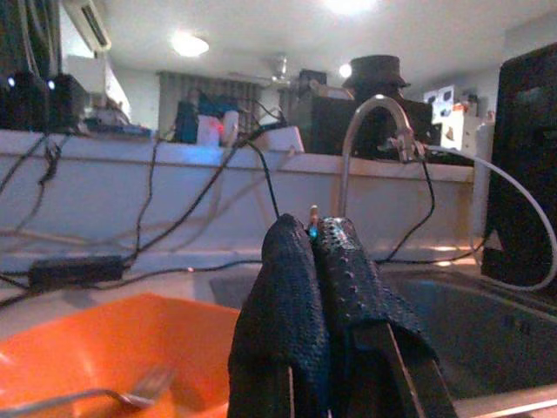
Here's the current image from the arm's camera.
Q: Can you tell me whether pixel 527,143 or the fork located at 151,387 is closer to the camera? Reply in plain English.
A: In the comparison between pixel 527,143 and the fork located at 151,387, the closer to the camera is the fork located at 151,387.
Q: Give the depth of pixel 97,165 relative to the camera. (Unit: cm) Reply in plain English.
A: The estimated depth of pixel 97,165 from the camera is 56.8 centimetres.
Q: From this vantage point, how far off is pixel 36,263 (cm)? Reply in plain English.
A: Pixel 36,263 lies at roughly 53.1 centimetres from the camera.
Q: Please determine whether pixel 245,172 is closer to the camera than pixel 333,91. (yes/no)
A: Yes
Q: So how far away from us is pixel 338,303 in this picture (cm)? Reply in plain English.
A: The camera sees pixel 338,303 at a depth of 6.3 centimetres.
